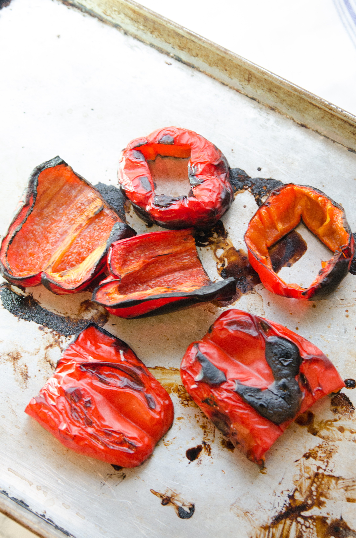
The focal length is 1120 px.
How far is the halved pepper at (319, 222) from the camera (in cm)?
74.1
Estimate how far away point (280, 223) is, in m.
0.726
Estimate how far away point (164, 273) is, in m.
0.716
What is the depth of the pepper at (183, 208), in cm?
76.2
